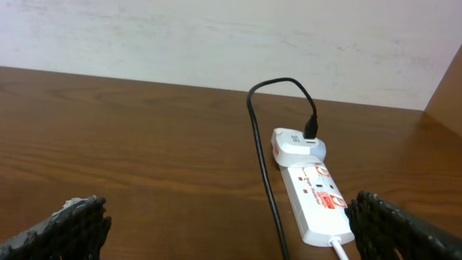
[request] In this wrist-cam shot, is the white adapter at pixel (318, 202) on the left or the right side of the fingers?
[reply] right
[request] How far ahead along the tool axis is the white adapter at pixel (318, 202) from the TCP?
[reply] 0.16 metres
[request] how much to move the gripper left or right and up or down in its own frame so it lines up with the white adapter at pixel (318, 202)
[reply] 0.12 metres to the right, 0.14 metres down
